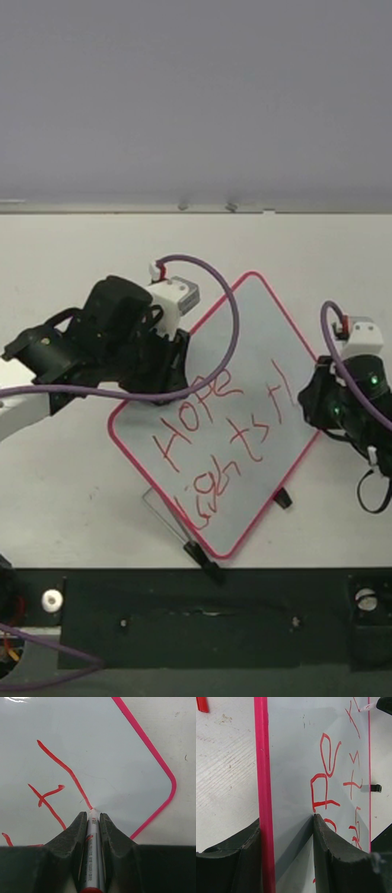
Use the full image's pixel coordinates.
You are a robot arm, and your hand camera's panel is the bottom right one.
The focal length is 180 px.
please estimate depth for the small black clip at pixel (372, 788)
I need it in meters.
about 0.338 meters
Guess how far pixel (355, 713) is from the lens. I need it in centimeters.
about 23.9 centimeters
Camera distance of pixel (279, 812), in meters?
about 0.109 meters
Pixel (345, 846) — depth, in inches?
about 3.1 inches
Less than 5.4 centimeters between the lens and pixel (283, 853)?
no
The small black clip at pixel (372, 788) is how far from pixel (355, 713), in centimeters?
about 15.5 centimeters
